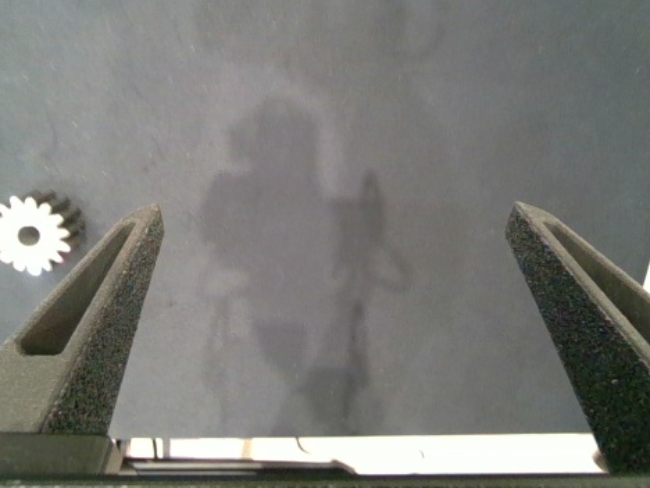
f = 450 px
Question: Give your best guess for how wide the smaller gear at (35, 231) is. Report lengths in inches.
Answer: 2.2

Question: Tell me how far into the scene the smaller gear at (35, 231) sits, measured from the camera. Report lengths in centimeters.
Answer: 29.9

